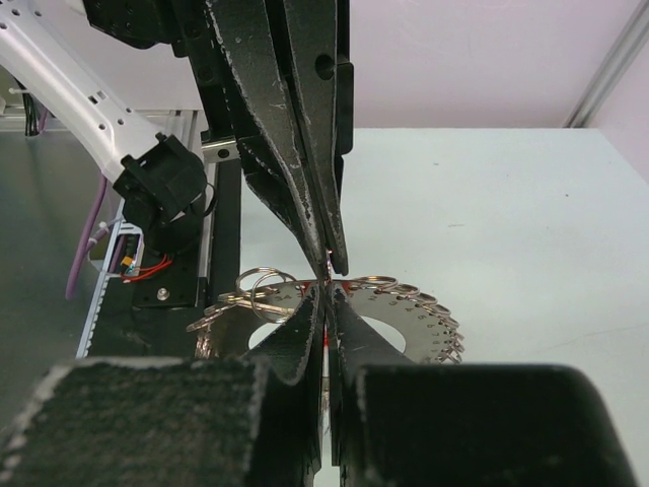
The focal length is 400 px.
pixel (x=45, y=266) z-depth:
492 mm.
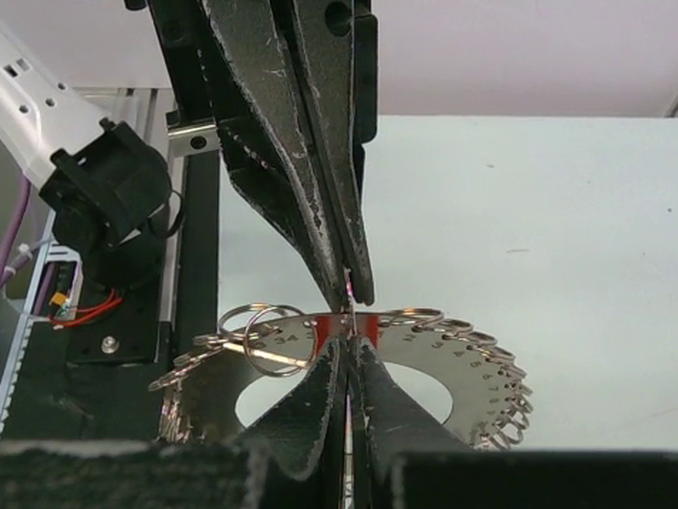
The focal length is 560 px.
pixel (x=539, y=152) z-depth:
722 mm.
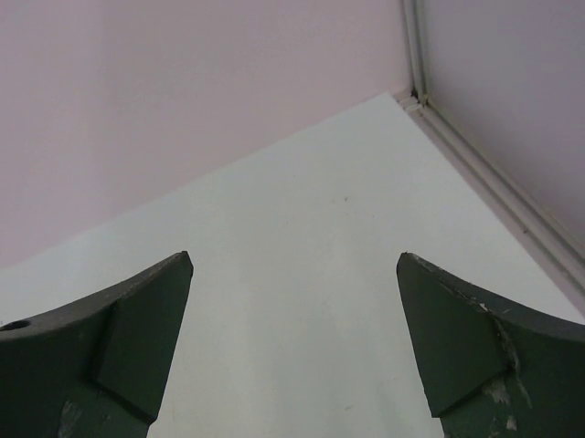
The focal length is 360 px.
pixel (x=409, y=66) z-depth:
706 mm.
